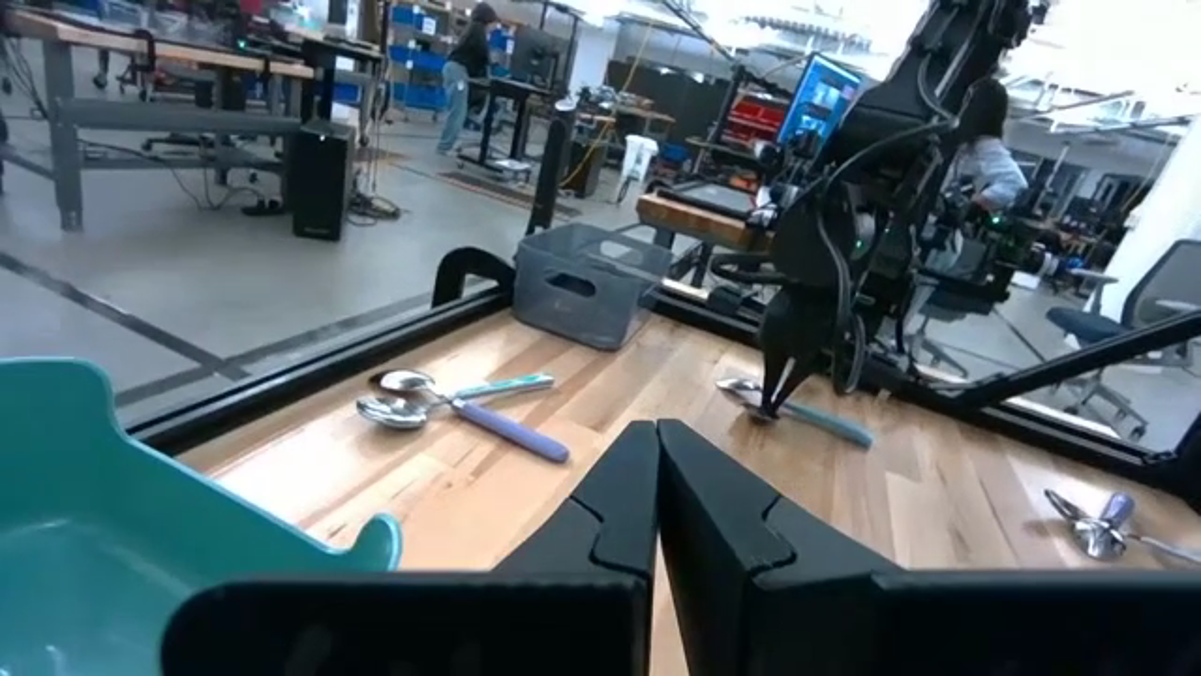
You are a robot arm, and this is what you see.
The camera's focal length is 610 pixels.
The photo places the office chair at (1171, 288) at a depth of 336.3 cm.
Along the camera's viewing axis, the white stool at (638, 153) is 430.2 cm out.
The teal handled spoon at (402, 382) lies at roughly 46.0 cm from the camera.
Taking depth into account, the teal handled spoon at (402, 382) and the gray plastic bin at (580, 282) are 23.2 cm apart.
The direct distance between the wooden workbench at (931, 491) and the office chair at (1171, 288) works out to 407.9 cm.
